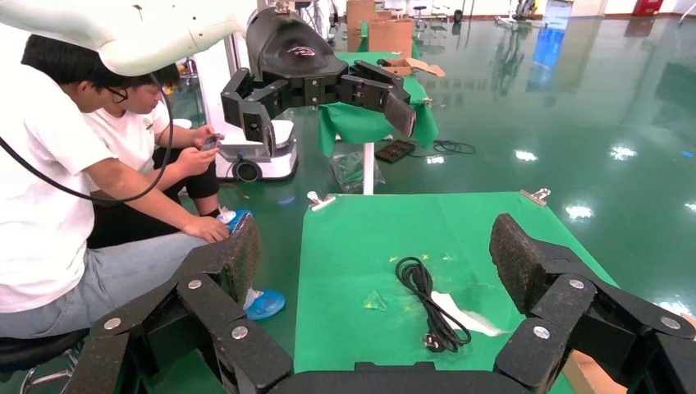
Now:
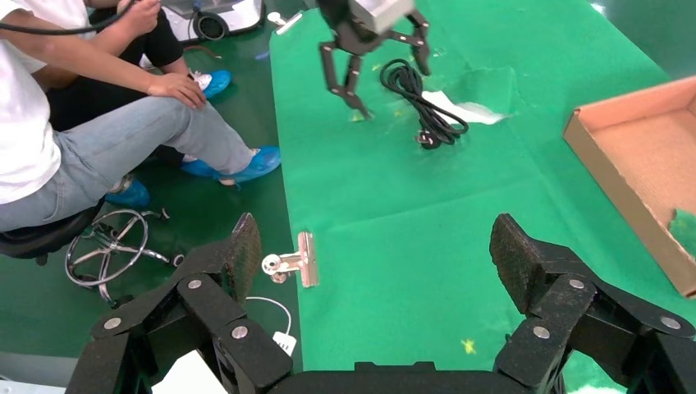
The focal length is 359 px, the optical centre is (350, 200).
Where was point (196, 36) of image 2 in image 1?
[232, 176]
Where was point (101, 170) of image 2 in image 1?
[112, 294]
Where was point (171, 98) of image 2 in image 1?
[201, 239]
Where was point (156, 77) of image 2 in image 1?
[194, 218]
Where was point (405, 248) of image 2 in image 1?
out of view
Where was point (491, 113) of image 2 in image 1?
[492, 326]
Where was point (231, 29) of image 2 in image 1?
[264, 175]
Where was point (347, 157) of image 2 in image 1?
[356, 344]
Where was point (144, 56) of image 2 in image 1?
[184, 188]
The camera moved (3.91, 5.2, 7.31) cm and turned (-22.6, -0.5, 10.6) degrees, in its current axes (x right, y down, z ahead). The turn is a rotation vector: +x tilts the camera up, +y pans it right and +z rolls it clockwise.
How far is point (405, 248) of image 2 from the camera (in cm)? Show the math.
In image 1: out of view, so can't triangulate
Depth by eye ≈ 44.0 cm
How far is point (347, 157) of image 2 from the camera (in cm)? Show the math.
In image 1: (356, 344)
Lens distortion: small
Corrected for the turn = (356, 344) rotated by (22.6, 0.5, -10.6) degrees = (371, 193)
Shift in y = 193 − 157 = 36 px
Pixels from centre = 193 − 200 = -7 px
Depth = (focal length × move down − pixels from centre × move ahead) ÷ shift = (359 × 5.2 − (-7) × 7.31) ÷ 36 = (1866.8 − (-51.17)) ÷ 36 = 1917.97 ÷ 36 = 53.3 cm
